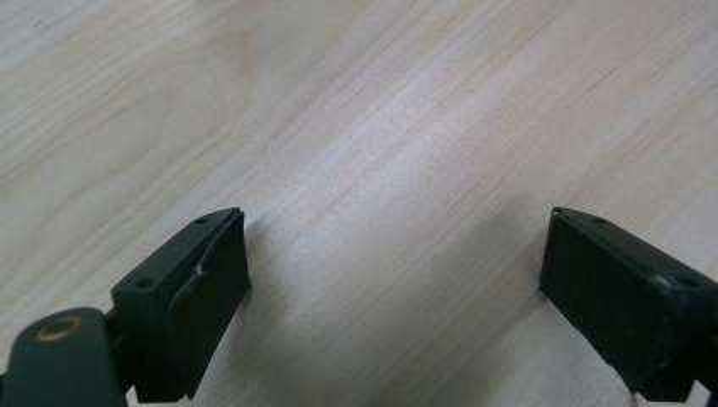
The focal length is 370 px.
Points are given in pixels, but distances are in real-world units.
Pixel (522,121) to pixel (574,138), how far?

17 millimetres.

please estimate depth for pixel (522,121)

114 millimetres.

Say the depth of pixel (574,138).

113 millimetres.

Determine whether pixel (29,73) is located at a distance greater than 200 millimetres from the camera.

No.

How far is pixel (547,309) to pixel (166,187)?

113 millimetres.

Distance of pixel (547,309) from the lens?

101 millimetres.

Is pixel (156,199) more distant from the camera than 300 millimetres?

No.

